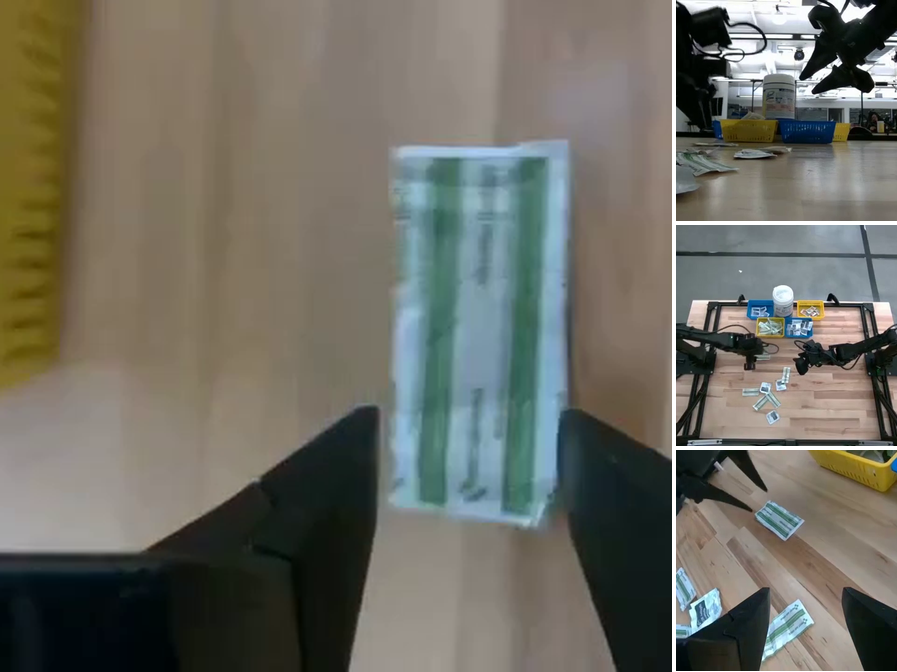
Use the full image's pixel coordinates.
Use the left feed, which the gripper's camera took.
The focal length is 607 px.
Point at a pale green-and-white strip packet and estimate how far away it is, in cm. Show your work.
Position in the image: (479, 337)
Edge pixels: (481, 146), (481, 519)
Apparent size = 519 - 146 = 373 px
Physical size: about 8.7 cm
Distance from the camera = focal length * physical size / apparent size = 607 * 8.7 / 373 = 14.2 cm
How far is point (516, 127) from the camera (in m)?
0.139
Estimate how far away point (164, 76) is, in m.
0.150
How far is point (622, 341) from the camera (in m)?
0.137
